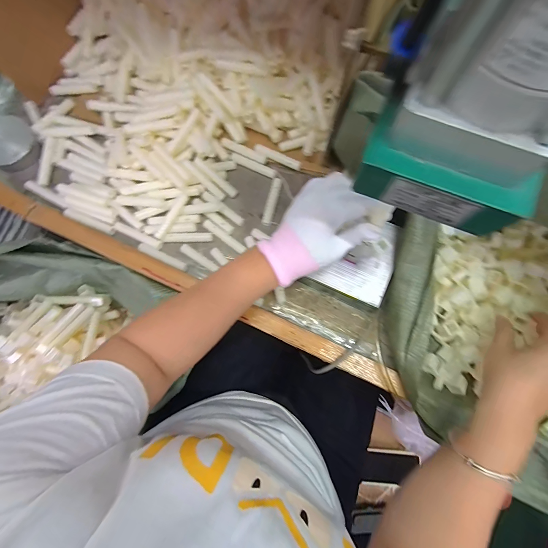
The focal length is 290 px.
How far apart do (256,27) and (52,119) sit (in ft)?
1.182

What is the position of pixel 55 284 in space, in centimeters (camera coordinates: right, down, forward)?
(-39.2, 1.9, 53.0)

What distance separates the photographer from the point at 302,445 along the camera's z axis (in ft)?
1.292

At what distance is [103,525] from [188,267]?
327 mm

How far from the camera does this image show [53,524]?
15.7 centimetres

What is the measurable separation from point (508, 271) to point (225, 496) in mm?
408

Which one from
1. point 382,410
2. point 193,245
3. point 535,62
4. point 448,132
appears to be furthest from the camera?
point 382,410

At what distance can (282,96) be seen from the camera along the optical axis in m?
0.447

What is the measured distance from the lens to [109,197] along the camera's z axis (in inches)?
17.78

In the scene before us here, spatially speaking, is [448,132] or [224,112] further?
[224,112]

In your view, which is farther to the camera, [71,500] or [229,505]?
[229,505]

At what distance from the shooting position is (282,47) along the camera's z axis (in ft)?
1.466

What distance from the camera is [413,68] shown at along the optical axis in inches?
5.57

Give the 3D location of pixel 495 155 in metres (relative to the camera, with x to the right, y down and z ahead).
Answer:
(0.112, -0.060, 0.149)

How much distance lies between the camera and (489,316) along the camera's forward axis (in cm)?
38.8

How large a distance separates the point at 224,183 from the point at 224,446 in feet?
1.200

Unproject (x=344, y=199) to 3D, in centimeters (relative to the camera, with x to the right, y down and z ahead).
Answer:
(6.9, -7.4, 28.9)

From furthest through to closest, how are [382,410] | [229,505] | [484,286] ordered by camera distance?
[382,410] > [484,286] > [229,505]

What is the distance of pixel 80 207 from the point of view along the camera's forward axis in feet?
1.505

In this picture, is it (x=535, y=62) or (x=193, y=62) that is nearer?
(x=535, y=62)

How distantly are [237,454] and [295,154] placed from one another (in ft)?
1.414

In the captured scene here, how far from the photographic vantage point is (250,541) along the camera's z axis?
0.669ft

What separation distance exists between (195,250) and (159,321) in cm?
16.3
